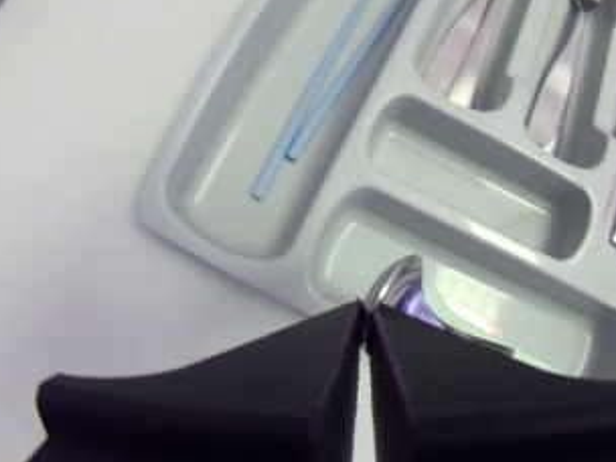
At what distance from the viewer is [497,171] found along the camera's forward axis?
0.237m

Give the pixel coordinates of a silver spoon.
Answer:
[398,280]

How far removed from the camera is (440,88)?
0.262 m

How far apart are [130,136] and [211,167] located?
58mm

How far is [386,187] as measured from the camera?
0.705 feet

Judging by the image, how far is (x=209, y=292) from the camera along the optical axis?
0.249m

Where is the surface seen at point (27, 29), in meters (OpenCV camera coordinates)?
(-0.218, -0.143, 0.276)

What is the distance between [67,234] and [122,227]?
0.126 ft

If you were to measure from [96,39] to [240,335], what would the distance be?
0.708 ft

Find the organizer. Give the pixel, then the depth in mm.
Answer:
[197,197], 252 mm

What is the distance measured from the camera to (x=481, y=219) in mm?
243

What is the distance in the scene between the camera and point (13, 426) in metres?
0.237

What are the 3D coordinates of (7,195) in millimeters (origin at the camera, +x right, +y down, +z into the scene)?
(-201, -18, 258)

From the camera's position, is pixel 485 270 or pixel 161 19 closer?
pixel 485 270

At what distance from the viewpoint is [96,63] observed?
0.886 feet

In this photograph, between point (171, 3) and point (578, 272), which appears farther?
point (171, 3)

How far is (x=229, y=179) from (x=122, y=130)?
0.255ft

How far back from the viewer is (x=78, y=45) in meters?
0.272
